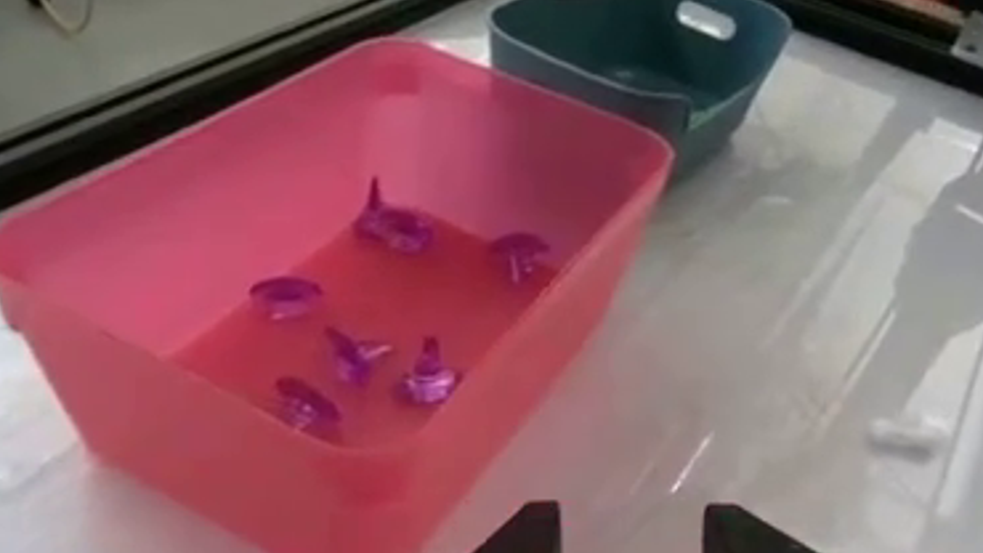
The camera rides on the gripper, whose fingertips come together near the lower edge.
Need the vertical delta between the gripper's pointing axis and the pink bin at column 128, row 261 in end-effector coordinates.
up: 0.5 cm
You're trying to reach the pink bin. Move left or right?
left
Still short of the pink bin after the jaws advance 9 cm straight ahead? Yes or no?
yes
